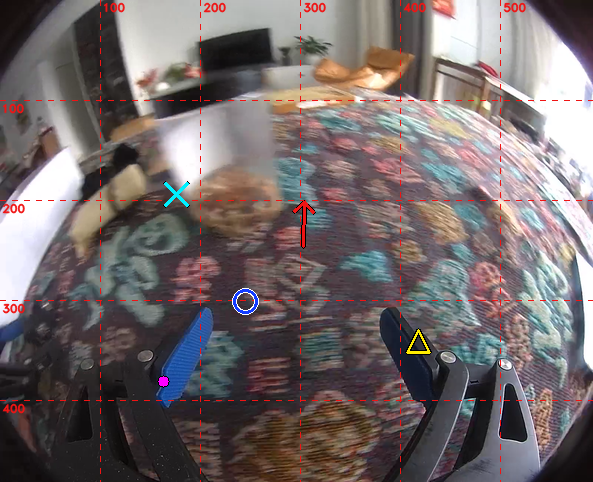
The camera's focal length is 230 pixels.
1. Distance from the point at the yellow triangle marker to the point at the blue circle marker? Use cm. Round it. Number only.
11
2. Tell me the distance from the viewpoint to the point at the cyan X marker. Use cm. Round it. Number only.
23
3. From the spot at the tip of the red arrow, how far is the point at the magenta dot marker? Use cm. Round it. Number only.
18
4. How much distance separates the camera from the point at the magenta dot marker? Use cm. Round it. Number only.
6
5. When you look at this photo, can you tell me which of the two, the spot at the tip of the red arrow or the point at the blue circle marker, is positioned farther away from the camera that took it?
spot at the tip of the red arrow
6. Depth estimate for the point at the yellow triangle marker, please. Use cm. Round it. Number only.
8
